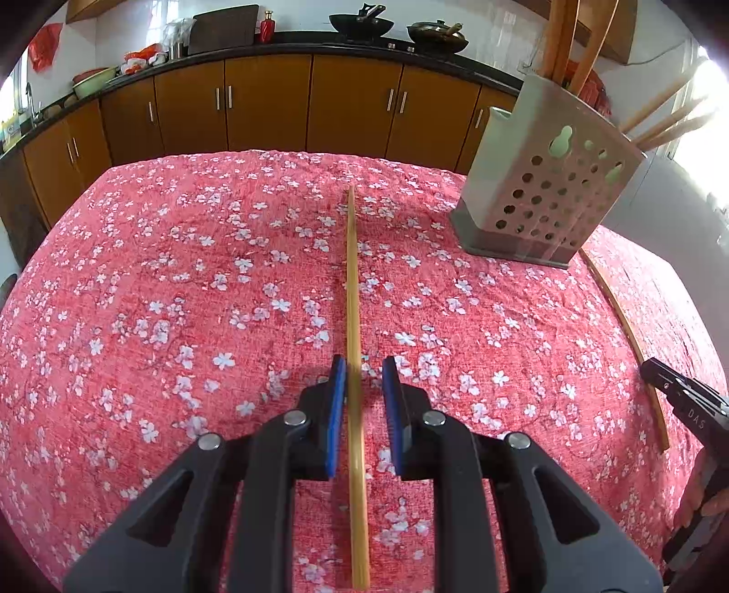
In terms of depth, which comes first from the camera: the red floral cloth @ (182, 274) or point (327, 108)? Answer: The red floral cloth @ (182, 274).
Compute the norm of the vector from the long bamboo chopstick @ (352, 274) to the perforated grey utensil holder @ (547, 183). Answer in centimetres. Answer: 14.9 centimetres.
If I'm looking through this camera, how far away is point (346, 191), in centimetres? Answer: 23.0 centimetres.
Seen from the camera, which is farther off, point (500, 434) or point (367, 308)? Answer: Point (367, 308).
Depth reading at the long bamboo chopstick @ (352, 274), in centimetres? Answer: 16.7 centimetres.
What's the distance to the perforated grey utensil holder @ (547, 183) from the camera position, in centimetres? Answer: 15.1 centimetres.
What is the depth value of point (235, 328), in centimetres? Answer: 13.4 centimetres.
